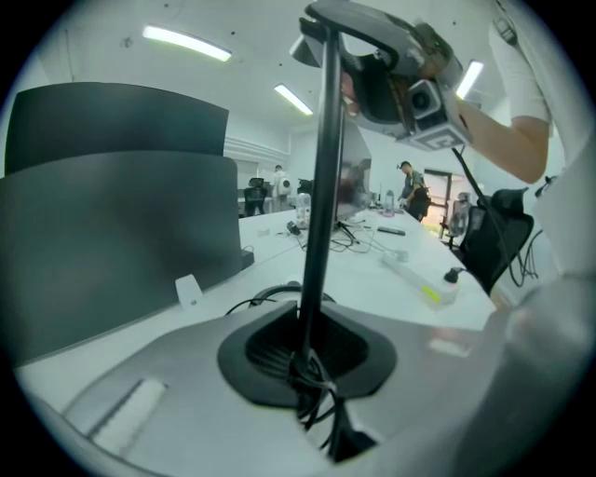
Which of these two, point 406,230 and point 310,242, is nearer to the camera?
point 310,242

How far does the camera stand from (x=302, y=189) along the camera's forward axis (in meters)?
2.23

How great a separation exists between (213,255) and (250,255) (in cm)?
12.0

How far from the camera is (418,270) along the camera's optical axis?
1.136 feet

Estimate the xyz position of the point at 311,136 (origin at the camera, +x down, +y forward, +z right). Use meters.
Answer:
(-3.345, 4.139, 0.429)

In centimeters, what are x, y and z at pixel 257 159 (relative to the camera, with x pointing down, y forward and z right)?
(-256.1, 429.0, -138.7)

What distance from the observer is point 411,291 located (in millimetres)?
264

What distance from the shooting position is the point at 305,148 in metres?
4.33

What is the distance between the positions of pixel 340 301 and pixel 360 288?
69mm

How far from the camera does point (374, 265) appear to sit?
14.93 inches

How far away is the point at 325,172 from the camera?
6.9 centimetres

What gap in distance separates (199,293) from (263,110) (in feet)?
16.53

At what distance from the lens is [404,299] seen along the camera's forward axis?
0.24 metres

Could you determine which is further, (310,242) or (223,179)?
(223,179)

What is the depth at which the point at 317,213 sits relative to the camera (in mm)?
72

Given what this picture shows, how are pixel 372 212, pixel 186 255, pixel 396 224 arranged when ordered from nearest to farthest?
pixel 186 255
pixel 396 224
pixel 372 212

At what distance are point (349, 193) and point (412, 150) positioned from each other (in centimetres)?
433.2

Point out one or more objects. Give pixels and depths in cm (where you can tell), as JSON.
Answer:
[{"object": "pole", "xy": [321, 186], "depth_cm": 7.0}, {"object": "black cable", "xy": [340, 423]}, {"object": "power strip", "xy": [419, 279], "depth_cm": 26.5}]
